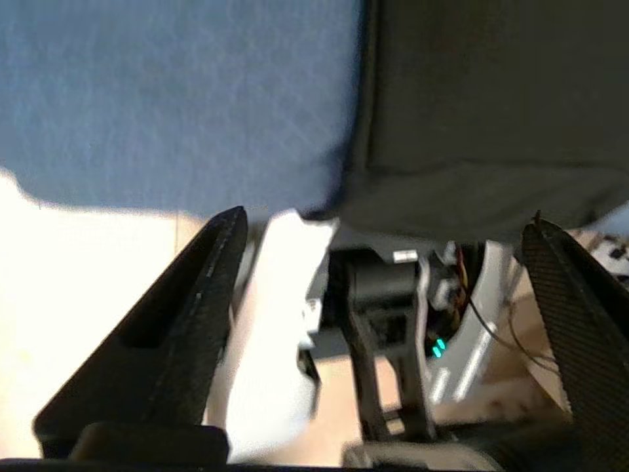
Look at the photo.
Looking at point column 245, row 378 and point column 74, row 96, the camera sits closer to point column 74, row 96.
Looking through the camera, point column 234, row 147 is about 15 centimetres away.
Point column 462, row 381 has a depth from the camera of 87 centimetres.
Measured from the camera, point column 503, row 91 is 14 centimetres away.
